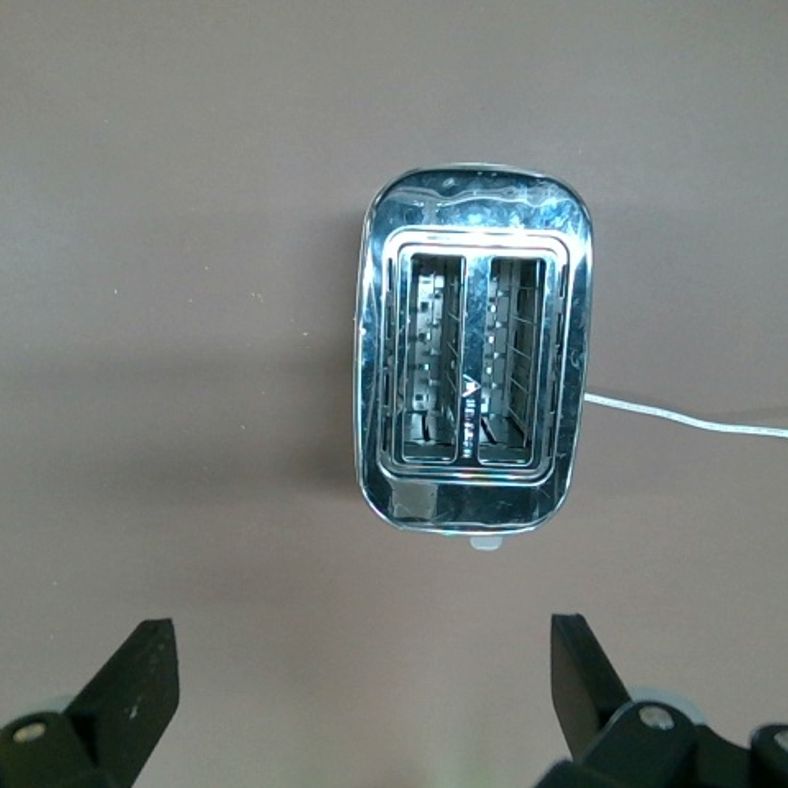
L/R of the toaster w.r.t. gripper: Right.
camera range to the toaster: 41.7 cm.
